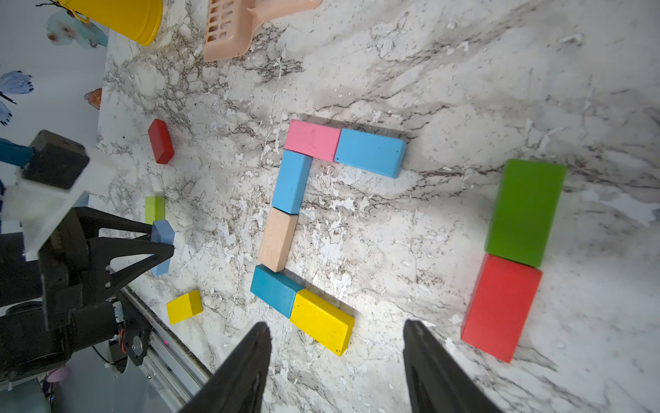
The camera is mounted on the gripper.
Query: Shift needed to aim at the green block seen at (525, 210), excluding any forward motion (centimeters)?
Result: 12 centimeters right and 2 centimeters up to line up with the green block seen at (525, 210).
Query: Left/right offset of the red block seen at (501, 307) with respect to the end effector (centimeters)?
Result: 11 centimeters right or so.
